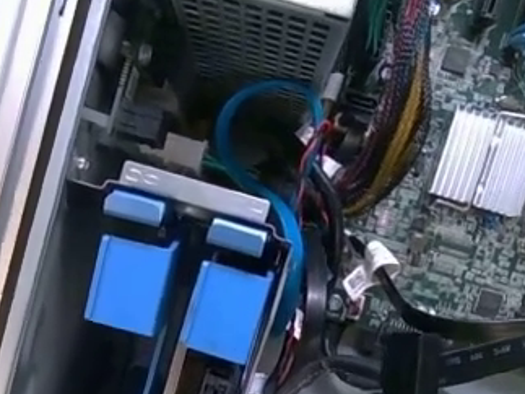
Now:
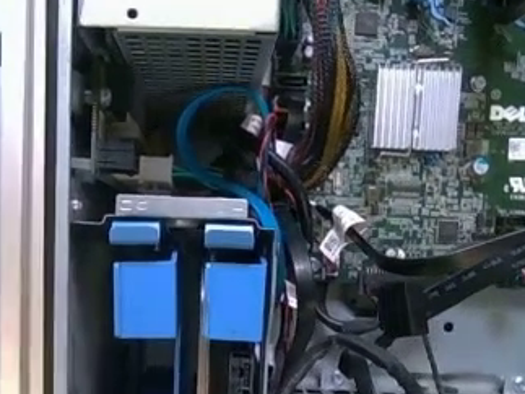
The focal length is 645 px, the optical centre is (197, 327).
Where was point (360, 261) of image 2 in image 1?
[386, 311]
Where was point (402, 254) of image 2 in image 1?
[432, 313]
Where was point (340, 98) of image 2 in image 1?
[406, 126]
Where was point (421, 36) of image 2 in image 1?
[512, 87]
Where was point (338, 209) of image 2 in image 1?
[374, 244]
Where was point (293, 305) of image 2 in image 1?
[297, 336]
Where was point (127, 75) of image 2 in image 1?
[178, 41]
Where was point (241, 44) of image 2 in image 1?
[307, 27]
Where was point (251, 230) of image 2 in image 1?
[263, 236]
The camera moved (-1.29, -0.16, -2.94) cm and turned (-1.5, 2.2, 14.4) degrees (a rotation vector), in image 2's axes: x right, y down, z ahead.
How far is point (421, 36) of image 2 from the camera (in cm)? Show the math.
Same point in image 1: (512, 87)
Lens distortion: small
With the camera's turn undone = (512, 87) rotated by (1.5, -2.2, -14.4) degrees = (415, 4)
Disparity in y = 4 − 36 = -32 px
Pixels from centre = 4 − 327 = -323 px
Depth = (focal length × move down − pixels from centre × move ahead) ÷ disparity = (645 × (-0.16) − (-323) × (-2.94)) ÷ (-32) = (-103.2 − 949.62) ÷ (-32) = -1052.82 ÷ (-32) = 32.9 cm
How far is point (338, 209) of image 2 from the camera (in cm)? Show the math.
Same point in image 1: (374, 244)
Lens distortion: small
With the camera's turn undone = (374, 244) rotated by (1.5, -2.2, -14.4) degrees = (321, 190)
Disparity in y = 190 − 209 = -19 px
Pixels from centre = 190 − 327 = -137 px
Depth = (focal length × move down − pixels from centre × move ahead) ÷ disparity = (645 × (-0.16) − (-137) × (-2.94)) ÷ (-19) = (-103.2 − 402.78) ÷ (-19) = -505.98 ÷ (-19) = 26.6 cm
